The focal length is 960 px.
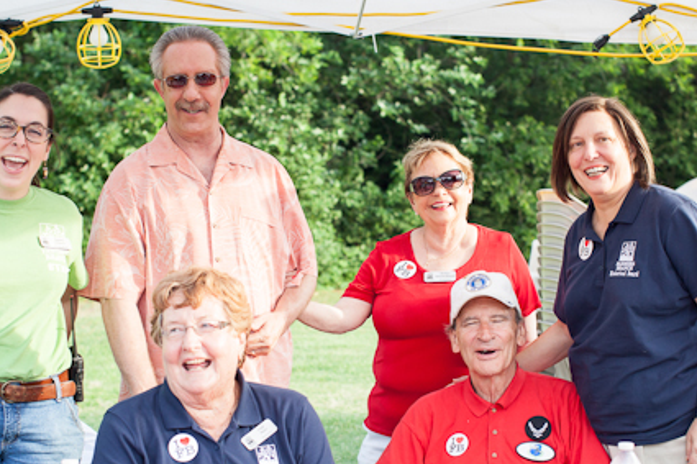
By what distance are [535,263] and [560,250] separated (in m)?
0.46

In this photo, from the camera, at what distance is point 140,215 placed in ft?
9.37

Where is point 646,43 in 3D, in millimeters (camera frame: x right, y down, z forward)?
(1432, -903, 4637)

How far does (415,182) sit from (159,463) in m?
1.40

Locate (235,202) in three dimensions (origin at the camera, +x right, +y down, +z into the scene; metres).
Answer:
(-0.35, -0.09, 2.94)

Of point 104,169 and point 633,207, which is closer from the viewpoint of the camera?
point 633,207

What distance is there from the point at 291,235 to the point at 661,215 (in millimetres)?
1167

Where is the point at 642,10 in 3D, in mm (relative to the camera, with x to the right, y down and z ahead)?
(1359, -1023, 4482)

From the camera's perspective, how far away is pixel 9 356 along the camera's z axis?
2621 mm

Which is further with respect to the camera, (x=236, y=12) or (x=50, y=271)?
(x=236, y=12)

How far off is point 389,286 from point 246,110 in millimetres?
11922

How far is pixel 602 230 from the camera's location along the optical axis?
2.81 meters

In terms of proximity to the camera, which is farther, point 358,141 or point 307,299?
point 358,141

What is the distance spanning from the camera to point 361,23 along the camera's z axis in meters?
4.62

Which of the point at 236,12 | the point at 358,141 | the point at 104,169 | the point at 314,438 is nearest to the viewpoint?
the point at 314,438

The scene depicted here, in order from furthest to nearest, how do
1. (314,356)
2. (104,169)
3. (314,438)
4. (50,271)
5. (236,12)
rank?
(104,169) → (314,356) → (236,12) → (50,271) → (314,438)

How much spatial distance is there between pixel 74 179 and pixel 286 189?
1162 centimetres

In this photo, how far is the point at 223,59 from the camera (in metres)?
2.96

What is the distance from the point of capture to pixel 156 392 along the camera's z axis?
231 cm

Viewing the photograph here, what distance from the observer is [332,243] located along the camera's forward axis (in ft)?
49.0

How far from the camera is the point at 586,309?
2.80m

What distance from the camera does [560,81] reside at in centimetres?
1695

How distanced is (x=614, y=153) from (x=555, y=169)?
9.8 inches
